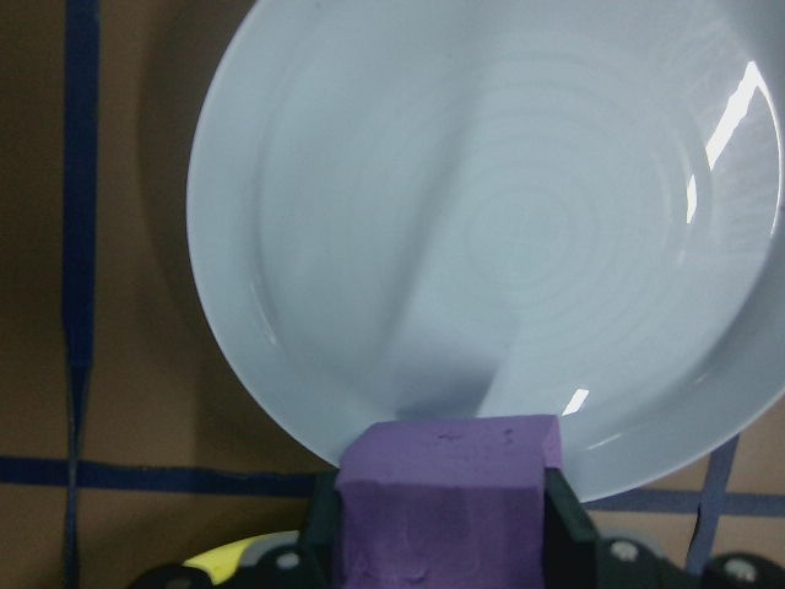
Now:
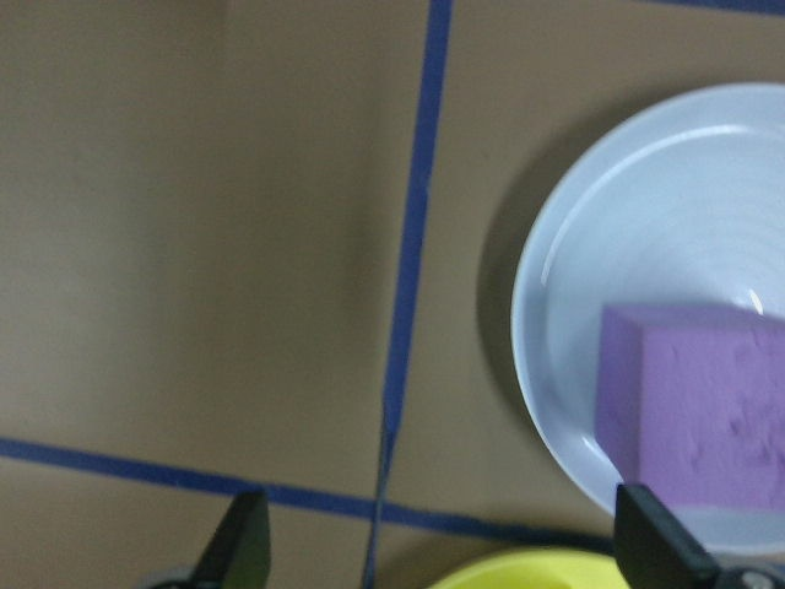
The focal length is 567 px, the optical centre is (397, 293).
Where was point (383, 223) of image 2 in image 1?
[25, 58]
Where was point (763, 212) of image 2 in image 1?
[551, 46]
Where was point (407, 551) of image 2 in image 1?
[120, 515]
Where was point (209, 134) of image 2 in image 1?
out of view
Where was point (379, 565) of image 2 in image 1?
[84, 536]
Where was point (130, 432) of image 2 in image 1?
out of view
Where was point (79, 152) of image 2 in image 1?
out of view
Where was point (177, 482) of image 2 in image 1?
out of view
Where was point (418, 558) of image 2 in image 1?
[136, 523]
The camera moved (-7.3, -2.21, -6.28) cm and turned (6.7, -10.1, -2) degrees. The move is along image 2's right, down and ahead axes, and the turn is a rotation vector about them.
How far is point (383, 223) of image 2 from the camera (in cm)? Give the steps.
In image 1: (25, 58)
Lens distortion: small
Corrected for the turn = (25, 58) rotated by (-6.7, 10.1, 2) degrees = (171, 140)
Shift in x = 171 - 383 = -212 px
Pixels from centre = 171 - 397 = -226 px
Depth = (focal length × move right - pixels from centre × move ahead) / shift = (567 × (-7.3) - (-226) × (-6.28)) / (-212) = (-4139.1 - 1419.28) / (-212) = -5558.38 / (-212) = 26.2 cm
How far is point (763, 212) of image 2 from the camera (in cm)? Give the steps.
In image 1: (551, 46)
Lens distortion: small
Corrected for the turn = (551, 46) rotated by (-6.7, 10.1, 2) degrees = (663, 115)
Shift in x = 663 - 763 = -100 px
Pixels from centre = 663 - 397 = 266 px
Depth = (focal length × move right - pixels from centre × move ahead) / shift = (567 × (-7.3) - 266 × (-6.28)) / (-100) = (-4139.1 - (-1670.48)) / (-100) = -2468.62 / (-100) = 24.7 cm
